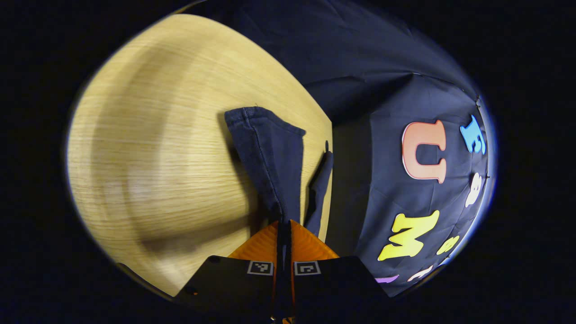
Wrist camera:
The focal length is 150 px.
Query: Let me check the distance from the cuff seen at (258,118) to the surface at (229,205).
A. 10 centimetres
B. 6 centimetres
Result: A. 10 centimetres
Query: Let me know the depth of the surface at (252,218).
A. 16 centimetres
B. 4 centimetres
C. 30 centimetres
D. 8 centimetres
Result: A. 16 centimetres
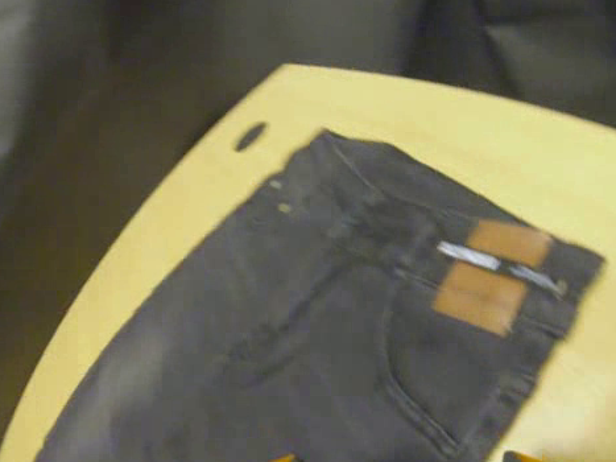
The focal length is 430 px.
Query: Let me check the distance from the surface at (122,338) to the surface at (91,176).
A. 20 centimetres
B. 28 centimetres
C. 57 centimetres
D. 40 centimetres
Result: B. 28 centimetres
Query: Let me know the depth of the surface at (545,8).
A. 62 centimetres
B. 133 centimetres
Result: A. 62 centimetres
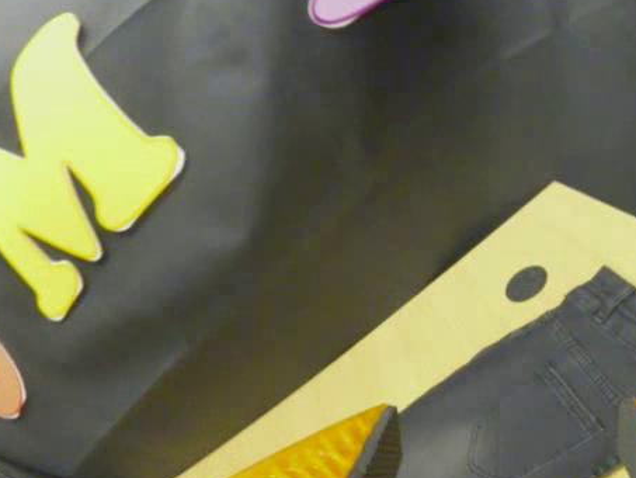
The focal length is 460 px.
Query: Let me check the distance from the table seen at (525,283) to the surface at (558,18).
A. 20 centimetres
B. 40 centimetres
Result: B. 40 centimetres
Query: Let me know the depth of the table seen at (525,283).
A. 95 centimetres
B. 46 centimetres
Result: B. 46 centimetres
